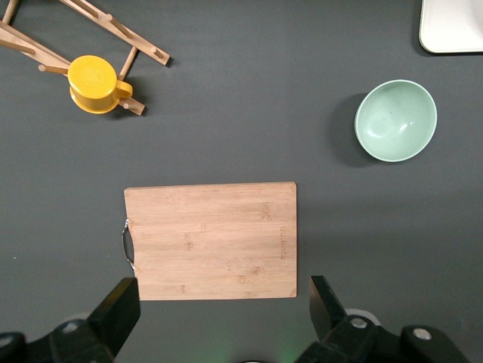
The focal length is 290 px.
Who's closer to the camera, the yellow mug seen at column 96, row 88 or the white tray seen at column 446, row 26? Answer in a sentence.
The yellow mug is closer to the camera.
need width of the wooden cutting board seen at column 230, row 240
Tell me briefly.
Probably around 32.7 centimeters.
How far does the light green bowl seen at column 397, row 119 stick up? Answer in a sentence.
It's 4.8 centimeters tall.
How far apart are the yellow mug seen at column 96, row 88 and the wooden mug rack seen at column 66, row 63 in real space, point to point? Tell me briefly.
Around 14.0 centimeters.
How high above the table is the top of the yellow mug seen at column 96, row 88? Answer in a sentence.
It reaches 11.6 centimeters.
